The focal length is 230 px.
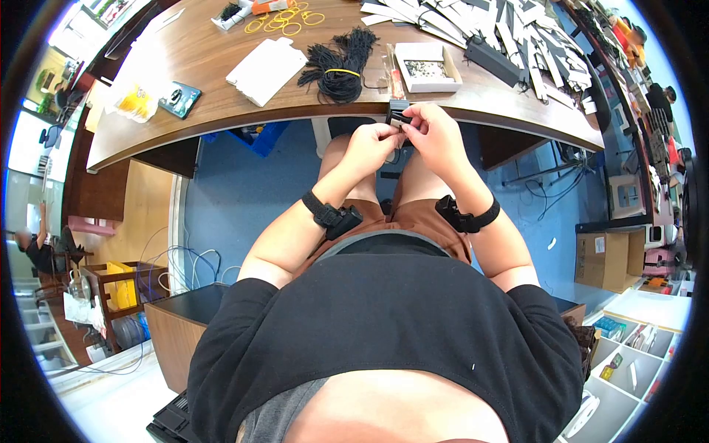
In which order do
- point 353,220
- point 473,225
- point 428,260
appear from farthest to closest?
point 353,220 > point 473,225 > point 428,260

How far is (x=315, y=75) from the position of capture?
0.35 meters

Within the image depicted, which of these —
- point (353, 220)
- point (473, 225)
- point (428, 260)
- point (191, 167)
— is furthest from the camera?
point (191, 167)

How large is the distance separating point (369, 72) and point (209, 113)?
32.4 cm

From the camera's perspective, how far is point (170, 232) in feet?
3.43

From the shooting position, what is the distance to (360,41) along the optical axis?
0.33m

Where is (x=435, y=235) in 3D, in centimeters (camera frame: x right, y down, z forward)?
(17.8, 4.5, 47.5)

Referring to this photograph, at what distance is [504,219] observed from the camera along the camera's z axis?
0.30 metres

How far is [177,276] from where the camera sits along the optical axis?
3.358ft

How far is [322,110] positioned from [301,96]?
48 mm

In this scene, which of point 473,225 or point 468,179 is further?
point 473,225

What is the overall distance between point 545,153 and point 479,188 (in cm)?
143.3

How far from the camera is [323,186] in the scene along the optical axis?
337 millimetres

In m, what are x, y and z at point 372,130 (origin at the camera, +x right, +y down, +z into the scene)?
(0.028, -0.130, 0.334)

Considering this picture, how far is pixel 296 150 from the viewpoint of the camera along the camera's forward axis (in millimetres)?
1089

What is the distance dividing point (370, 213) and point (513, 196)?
1.04m

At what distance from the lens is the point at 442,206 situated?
1.186 ft

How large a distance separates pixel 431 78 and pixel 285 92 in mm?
266

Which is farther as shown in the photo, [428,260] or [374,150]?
[374,150]

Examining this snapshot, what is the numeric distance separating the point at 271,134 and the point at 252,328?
41.27 inches

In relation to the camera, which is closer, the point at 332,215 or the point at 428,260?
the point at 428,260

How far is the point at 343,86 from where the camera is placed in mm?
331

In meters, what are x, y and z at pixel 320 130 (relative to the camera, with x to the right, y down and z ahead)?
(-0.133, -0.333, 0.852)
